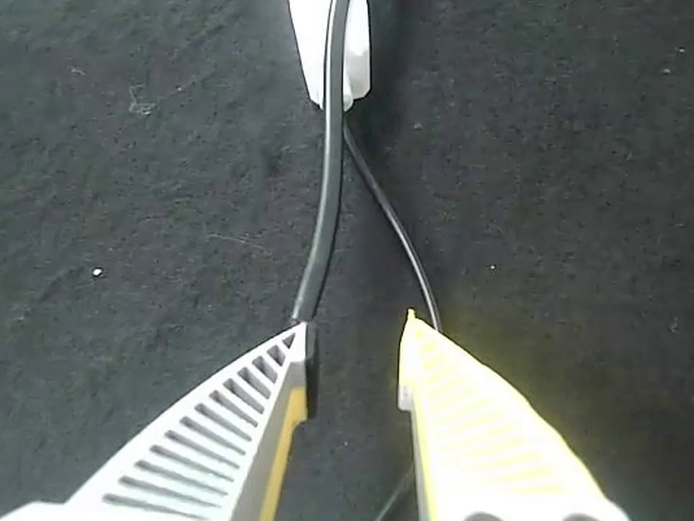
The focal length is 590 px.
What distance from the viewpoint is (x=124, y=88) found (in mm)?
182

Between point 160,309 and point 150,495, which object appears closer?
point 150,495

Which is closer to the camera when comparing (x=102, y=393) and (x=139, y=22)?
(x=102, y=393)

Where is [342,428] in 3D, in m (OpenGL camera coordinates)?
(-0.001, -0.041, -0.146)

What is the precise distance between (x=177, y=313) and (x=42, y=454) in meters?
0.05

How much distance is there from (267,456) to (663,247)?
0.364 ft

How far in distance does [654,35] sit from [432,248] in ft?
0.29

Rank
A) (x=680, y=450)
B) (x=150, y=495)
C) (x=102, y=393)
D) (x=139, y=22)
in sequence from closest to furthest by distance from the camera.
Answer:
(x=150, y=495) < (x=680, y=450) < (x=102, y=393) < (x=139, y=22)

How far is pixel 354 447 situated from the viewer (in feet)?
0.47

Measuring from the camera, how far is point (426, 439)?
97 millimetres

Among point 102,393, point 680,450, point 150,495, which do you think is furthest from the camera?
point 102,393

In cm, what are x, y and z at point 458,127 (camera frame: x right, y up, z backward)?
(3.1, 3.7, -16.4)

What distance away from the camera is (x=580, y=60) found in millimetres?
165

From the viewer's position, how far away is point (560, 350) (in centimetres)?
14.5

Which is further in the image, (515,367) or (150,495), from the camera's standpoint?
(515,367)

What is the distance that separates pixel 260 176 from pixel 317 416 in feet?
0.22

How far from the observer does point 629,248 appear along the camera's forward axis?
15.0cm

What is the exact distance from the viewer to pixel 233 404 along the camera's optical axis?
10.1cm

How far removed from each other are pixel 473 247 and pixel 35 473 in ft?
0.42

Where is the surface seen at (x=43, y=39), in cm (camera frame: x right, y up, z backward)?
(-10.0, 7.3, -19.1)

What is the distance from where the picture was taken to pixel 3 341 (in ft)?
0.54

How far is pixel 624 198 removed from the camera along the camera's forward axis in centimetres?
15.3

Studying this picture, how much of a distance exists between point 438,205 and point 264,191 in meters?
0.05
